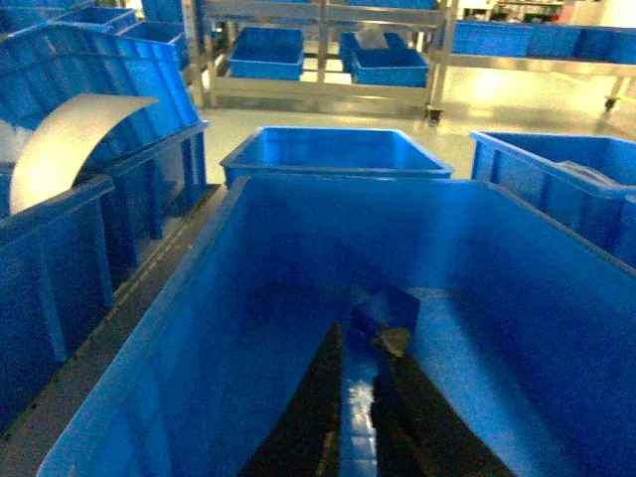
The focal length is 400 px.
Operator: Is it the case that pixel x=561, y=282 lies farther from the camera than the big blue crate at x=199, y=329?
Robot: Yes.
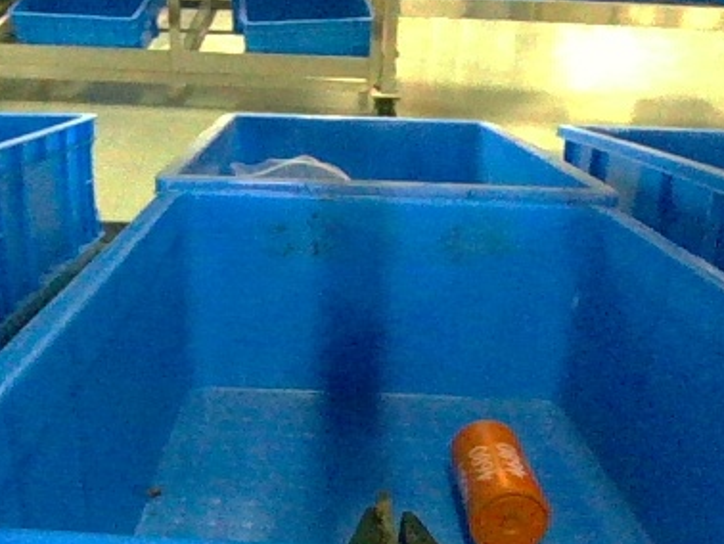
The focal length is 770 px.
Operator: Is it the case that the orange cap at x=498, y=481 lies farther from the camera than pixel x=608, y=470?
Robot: No.
